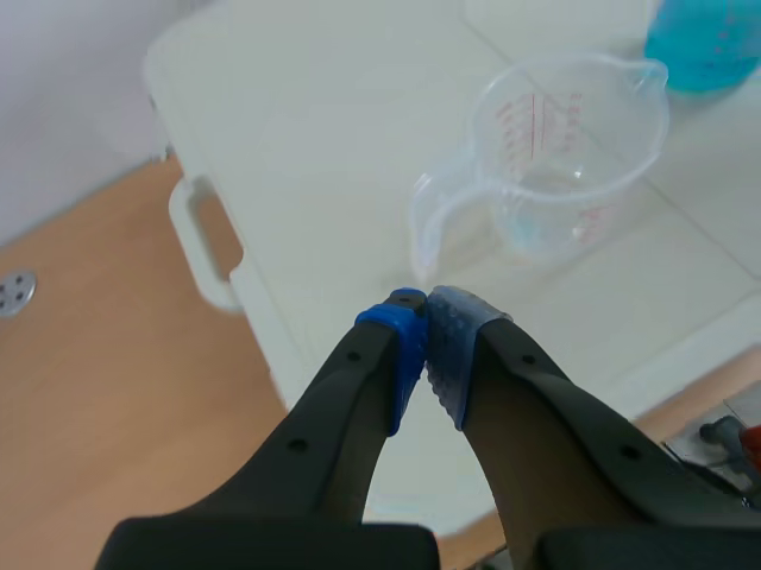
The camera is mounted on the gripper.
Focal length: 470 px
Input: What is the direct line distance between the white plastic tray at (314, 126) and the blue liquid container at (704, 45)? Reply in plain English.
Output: The distance separating the white plastic tray at (314, 126) and the blue liquid container at (704, 45) is roughly 278mm.
